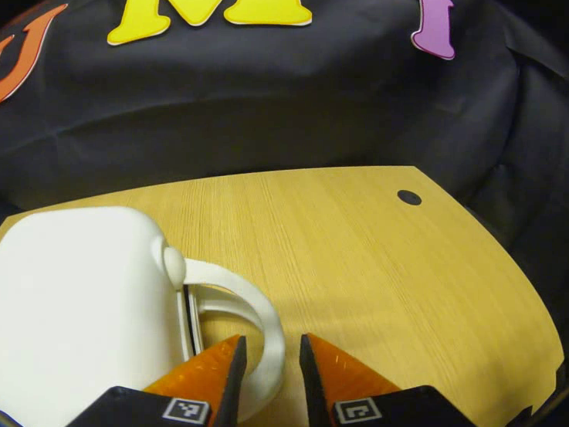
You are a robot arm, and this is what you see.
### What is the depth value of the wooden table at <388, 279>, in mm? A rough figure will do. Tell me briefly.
298 millimeters, roughly.

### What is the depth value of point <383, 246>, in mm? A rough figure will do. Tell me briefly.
345 millimeters, roughly.

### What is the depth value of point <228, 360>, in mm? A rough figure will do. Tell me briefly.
101 millimeters, roughly.

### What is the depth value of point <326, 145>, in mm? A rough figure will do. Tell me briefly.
481 millimeters, roughly.

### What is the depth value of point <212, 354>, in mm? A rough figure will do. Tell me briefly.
107 millimeters, roughly.

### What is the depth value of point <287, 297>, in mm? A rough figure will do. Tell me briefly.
274 millimeters, roughly.

